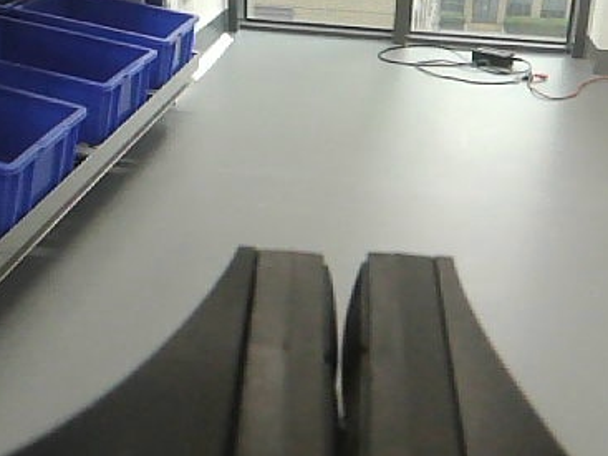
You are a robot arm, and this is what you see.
Going straight from the surface at <70, 443> to the surface at <292, 80> covers 314 cm.
The surface at <70, 443> appears at a camera distance of 8 cm.
Between the surface at <292, 80> and the surface at <284, 304>, the one lying at greater depth is the surface at <292, 80>.
